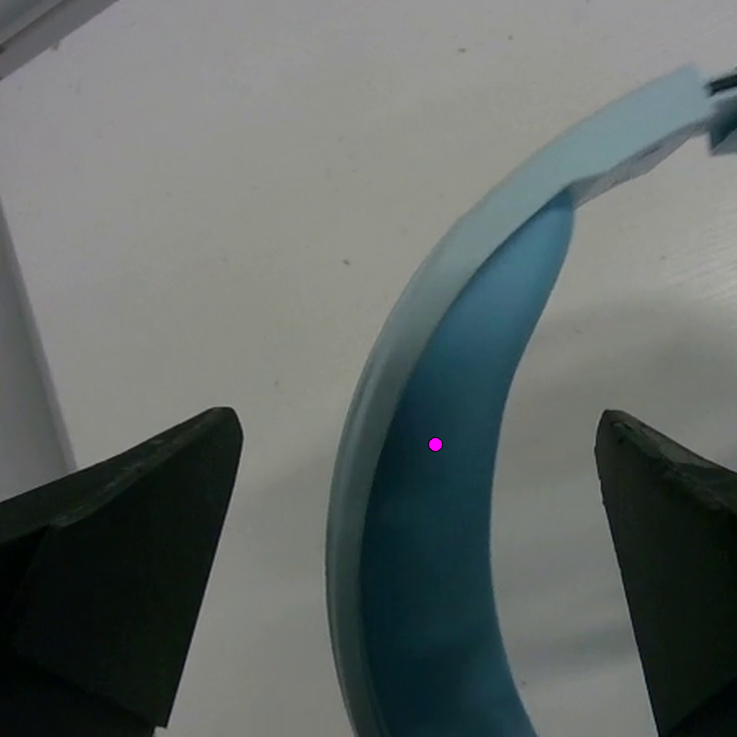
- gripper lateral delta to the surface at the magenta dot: right: 0.005 metres
